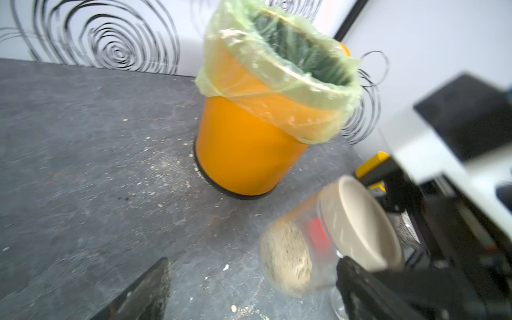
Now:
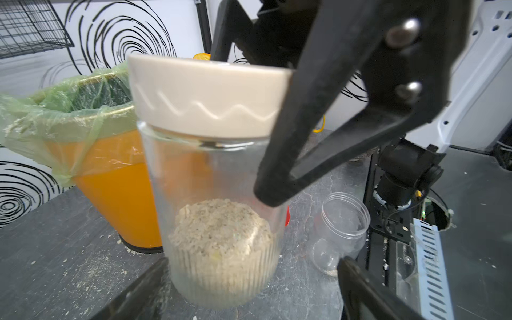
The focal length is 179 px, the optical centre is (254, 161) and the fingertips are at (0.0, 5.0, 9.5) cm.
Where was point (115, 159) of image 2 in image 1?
[271, 114]
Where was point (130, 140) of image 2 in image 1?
[298, 111]
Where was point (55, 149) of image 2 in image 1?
[241, 74]
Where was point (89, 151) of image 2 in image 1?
[264, 96]
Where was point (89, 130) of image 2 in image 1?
[285, 85]
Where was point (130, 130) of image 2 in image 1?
[307, 105]
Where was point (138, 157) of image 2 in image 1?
[288, 127]
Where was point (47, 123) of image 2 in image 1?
[260, 54]
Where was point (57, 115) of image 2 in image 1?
[271, 54]
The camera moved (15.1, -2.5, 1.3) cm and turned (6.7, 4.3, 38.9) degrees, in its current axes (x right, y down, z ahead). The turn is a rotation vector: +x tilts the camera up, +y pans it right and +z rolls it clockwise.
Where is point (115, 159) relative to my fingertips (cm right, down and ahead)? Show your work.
Match in image 1: (271, 114)
Lens distortion: small
With the camera's turn undone = (271, 114) rotated by (-6.7, -4.3, -38.9) degrees = (233, 138)
Parallax in x = 233 - 115 = 118 px
Pixels from centre = 233 - 254 = -21 px
Depth = (focal length * move right - pixels from centre * move ahead) / parallax = (179 * 15.1 - (-21) * 1.3) / 118 = (2702.9 - (-27.3)) / 118 = 2730.2 / 118 = 23.1 cm
Right of the camera = (x - centre x) * depth / focal length = (115 - 254) * 23.1 / 179 = -17.9 cm
Down from the camera = (y - centre y) * depth / focal length = (159 - 161) * 23.1 / 179 = -0.3 cm
Offset = (right, down, depth) - fingertips = (-17.9, -0.3, 23.1) - (0.0, 5.0, 9.5) = (-17.9, -5.3, 13.6) cm
Between the fingers? no
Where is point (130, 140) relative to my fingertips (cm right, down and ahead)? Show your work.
Match in image 1: (298, 111)
Lens distortion: small
With the camera's turn undone = (298, 111) rotated by (-6.7, -4.3, -38.9) degrees = (251, 120)
Parallax in x = 251 - 130 = 121 px
Pixels from centre = 251 - 254 = -3 px
Depth = (focal length * move right - pixels from centre * move ahead) / parallax = (179 * 15.1 - (-3) * 1.3) / 121 = (2702.9 - (-3.9)) / 121 = 2706.8 / 121 = 22.4 cm
Right of the camera = (x - centre x) * depth / focal length = (130 - 254) * 22.4 / 179 = -15.5 cm
Down from the camera = (y - centre y) * depth / focal length = (140 - 161) * 22.4 / 179 = -2.6 cm
Offset = (right, down, depth) - fingertips = (-15.5, -2.6, 22.4) - (0.0, 5.0, 9.5) = (-15.5, -7.6, 12.9) cm
Between the fingers? no
